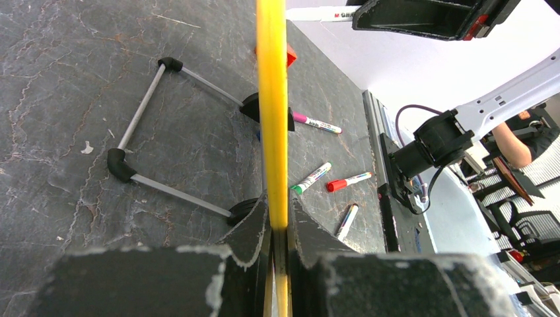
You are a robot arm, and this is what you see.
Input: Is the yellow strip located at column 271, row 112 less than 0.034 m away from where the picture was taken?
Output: No
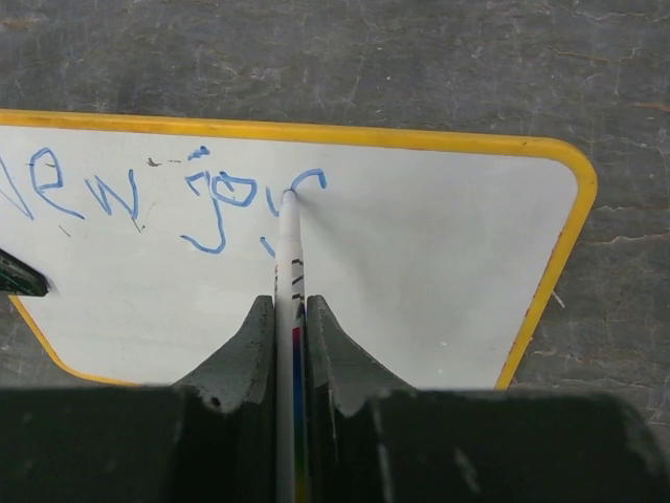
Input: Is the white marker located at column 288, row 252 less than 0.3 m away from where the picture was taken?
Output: Yes
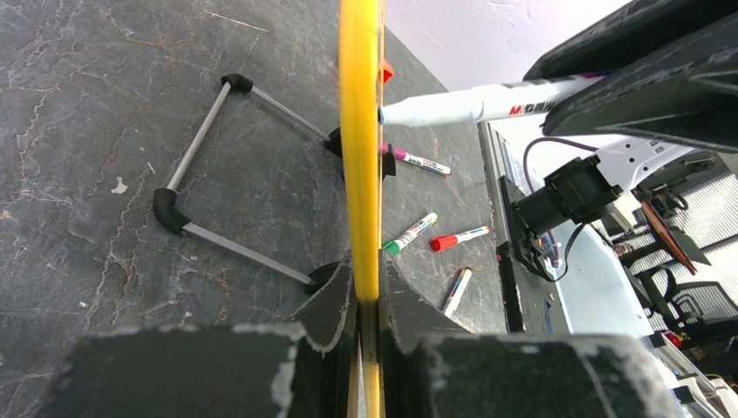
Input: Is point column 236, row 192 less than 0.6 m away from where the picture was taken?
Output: Yes
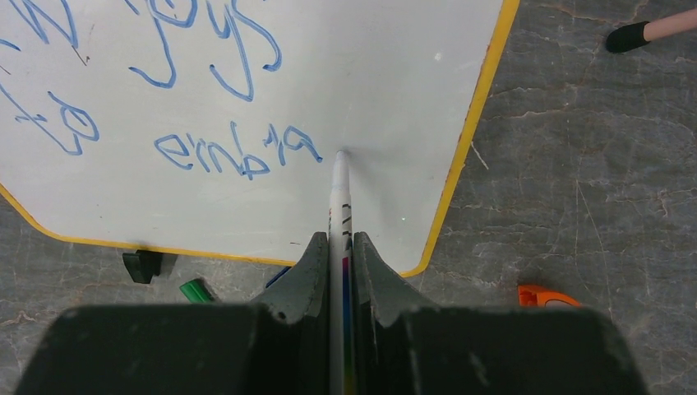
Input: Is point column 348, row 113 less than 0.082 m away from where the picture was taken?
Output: No
